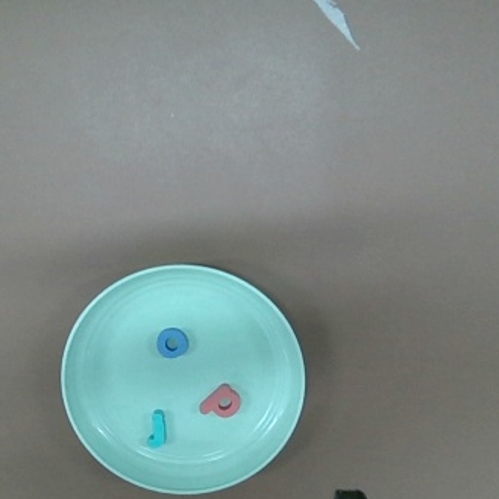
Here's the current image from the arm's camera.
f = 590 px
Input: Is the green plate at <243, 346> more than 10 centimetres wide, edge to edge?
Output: yes
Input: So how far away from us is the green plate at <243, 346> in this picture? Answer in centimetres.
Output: 48.5
